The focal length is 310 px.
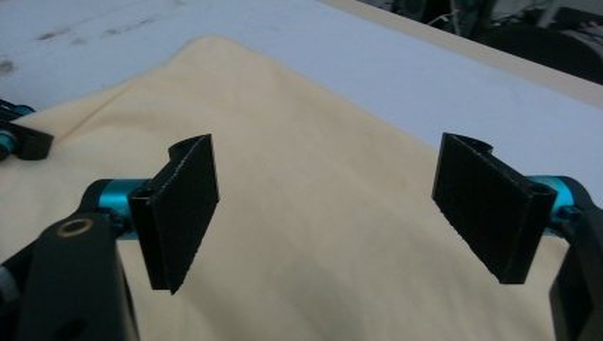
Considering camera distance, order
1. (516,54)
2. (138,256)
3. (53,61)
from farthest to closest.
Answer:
(516,54), (53,61), (138,256)

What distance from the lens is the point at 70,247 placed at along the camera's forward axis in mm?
61

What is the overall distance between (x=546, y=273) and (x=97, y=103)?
1.114ft

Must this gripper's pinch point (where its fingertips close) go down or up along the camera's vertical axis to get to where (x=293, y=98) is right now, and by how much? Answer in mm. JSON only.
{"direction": "up", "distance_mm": 71}

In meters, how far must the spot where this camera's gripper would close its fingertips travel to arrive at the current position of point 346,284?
0.081

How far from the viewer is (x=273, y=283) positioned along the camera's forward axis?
6.64 inches

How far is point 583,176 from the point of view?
0.224m

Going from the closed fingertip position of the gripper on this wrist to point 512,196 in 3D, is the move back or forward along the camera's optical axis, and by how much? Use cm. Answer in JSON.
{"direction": "back", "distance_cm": 3.4}

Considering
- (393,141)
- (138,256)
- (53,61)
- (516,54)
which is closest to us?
(138,256)

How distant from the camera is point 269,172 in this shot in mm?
219

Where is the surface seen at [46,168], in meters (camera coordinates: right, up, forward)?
(-0.184, 0.002, 0.221)

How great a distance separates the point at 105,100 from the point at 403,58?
279mm

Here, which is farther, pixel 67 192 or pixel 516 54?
pixel 516 54

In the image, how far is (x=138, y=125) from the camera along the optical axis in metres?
0.253

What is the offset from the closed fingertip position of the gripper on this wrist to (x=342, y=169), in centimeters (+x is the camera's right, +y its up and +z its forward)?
(2.0, 0.9, 10.0)

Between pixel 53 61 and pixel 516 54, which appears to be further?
pixel 516 54

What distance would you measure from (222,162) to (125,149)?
0.264 ft

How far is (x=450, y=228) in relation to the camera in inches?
7.59

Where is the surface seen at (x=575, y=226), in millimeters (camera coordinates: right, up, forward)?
(67, -14, 75)

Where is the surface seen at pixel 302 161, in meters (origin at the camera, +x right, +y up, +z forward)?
(0.001, 0.007, 0.222)

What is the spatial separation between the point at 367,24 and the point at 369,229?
0.892 ft

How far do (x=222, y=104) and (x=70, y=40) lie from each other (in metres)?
0.240

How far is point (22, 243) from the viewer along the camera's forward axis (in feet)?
0.612

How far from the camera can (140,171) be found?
0.745 ft

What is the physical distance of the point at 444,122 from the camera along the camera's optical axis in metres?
0.257

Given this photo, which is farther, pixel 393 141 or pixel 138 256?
pixel 393 141

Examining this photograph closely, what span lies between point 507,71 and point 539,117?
2.36 inches
